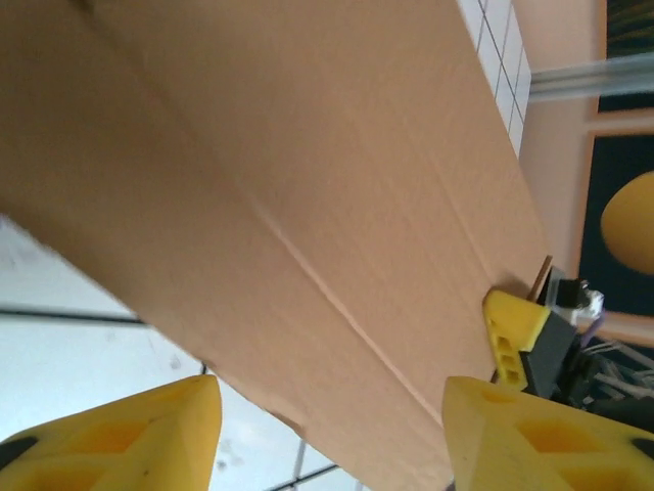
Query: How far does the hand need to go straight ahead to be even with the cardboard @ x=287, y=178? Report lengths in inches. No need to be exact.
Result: 3
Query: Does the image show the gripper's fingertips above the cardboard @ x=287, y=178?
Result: no
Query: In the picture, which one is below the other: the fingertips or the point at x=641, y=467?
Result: the point at x=641, y=467
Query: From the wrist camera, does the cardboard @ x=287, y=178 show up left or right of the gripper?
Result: left
